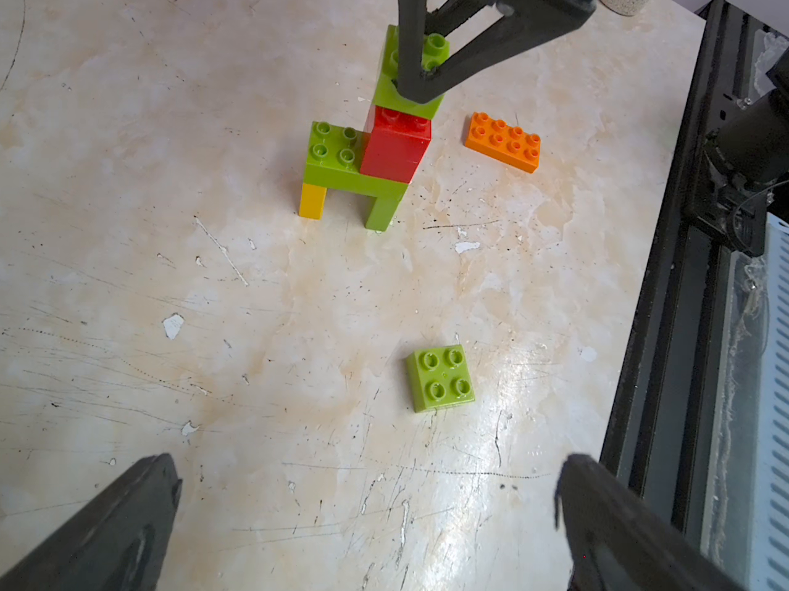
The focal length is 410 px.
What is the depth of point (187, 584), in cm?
19.4
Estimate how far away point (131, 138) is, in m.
0.29
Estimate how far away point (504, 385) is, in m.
0.27
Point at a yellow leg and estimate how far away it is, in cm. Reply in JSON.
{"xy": [312, 193], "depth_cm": 26.7}
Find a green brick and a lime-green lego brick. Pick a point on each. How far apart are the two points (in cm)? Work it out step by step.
Green brick: pixel (336, 144), depth ≈ 24.9 cm
Lime-green lego brick: pixel (439, 373), depth ≈ 24.3 cm
Offset in the image plane ≈ 14.1 cm
Depth offset = 24.9 - 24.3 = 0.6 cm
Total distance = √(offset in the image plane² + depth offset²) = √(14.1² + 0.6²) = 14.1 cm
